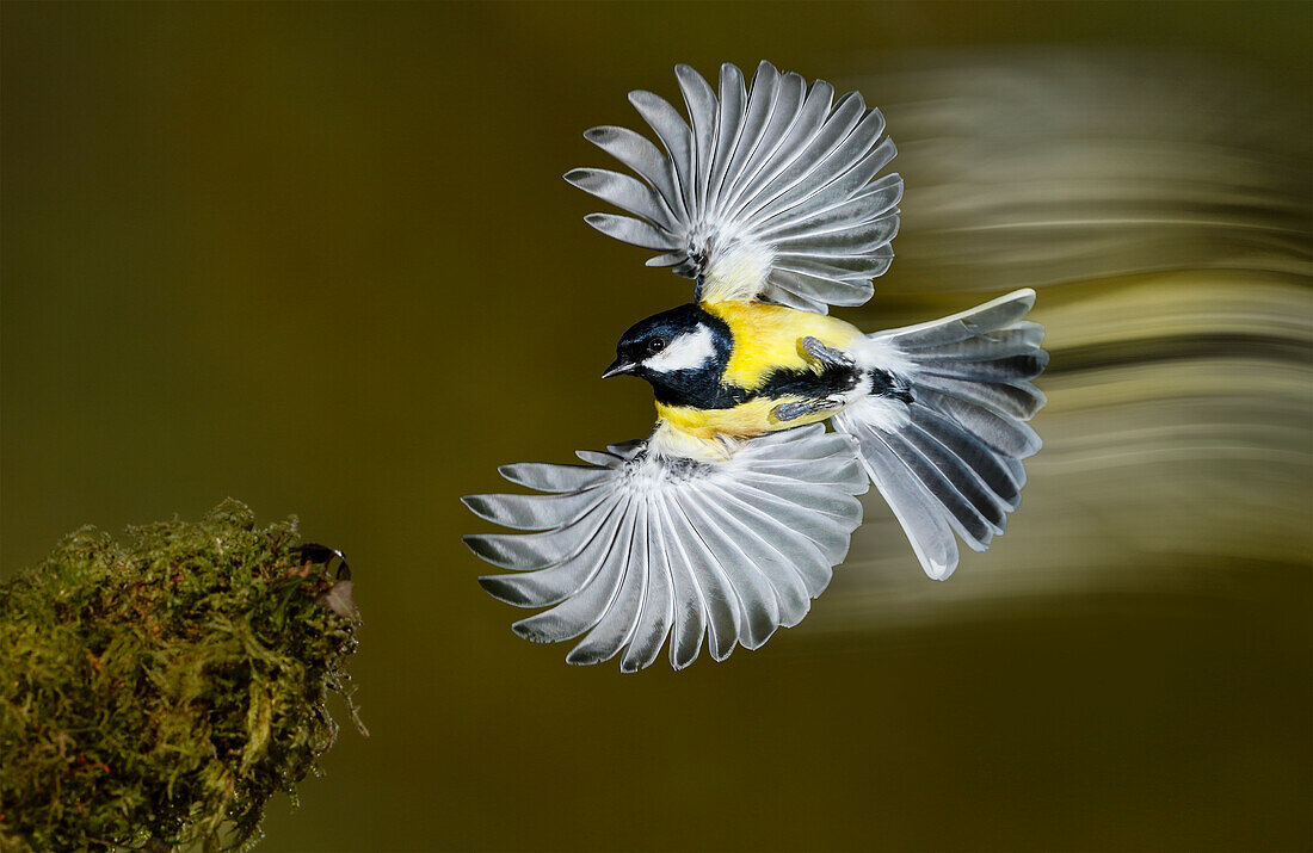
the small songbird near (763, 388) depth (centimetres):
37.8
